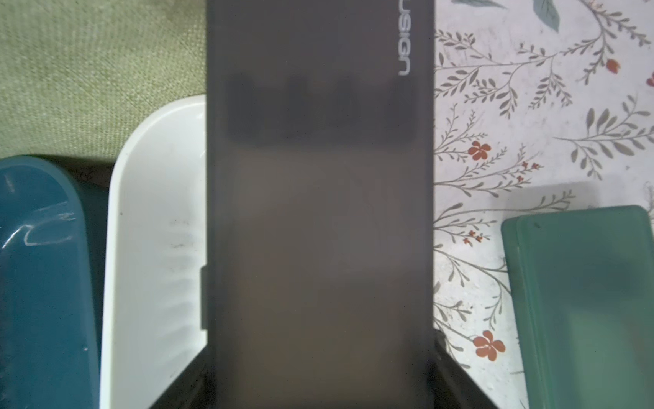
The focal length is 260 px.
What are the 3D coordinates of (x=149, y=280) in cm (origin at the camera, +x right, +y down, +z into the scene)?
(-11.6, 4.6, 16.5)

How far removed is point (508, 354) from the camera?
0.575 ft

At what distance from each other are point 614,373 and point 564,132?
0.145 meters

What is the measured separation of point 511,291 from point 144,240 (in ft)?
0.817

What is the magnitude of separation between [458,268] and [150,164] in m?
0.220

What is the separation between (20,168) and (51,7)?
0.115 metres

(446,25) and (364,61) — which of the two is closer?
(364,61)

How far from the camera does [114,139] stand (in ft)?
0.508

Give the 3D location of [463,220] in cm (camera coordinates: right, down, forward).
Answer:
(9.8, 1.1, 18.7)

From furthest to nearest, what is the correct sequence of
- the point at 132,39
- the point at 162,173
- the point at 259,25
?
the point at 162,173, the point at 132,39, the point at 259,25

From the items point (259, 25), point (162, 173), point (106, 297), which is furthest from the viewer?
point (162, 173)

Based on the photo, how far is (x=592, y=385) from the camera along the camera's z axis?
0.503 ft

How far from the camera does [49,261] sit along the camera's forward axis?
210mm

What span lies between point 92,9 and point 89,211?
0.346 feet

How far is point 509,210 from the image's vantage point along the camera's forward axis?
185mm

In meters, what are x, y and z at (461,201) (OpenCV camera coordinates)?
(0.098, -0.002, 0.188)

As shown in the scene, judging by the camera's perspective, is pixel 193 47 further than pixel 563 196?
No

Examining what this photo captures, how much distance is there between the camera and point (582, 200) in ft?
0.595

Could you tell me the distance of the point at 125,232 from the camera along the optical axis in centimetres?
15.4

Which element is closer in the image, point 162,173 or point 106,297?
point 106,297

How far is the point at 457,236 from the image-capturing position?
0.186 m

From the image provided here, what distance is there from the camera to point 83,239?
0.145 m

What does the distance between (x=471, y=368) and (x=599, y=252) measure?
103 millimetres
